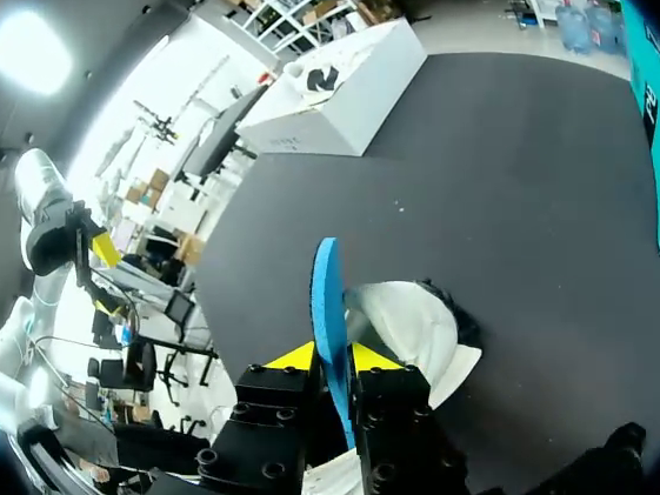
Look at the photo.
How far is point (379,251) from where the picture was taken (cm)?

26.6

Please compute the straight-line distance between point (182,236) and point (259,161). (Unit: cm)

363.6

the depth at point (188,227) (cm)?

318.0

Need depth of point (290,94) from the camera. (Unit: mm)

579

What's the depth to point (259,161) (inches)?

24.0

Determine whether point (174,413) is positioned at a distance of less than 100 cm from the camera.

no

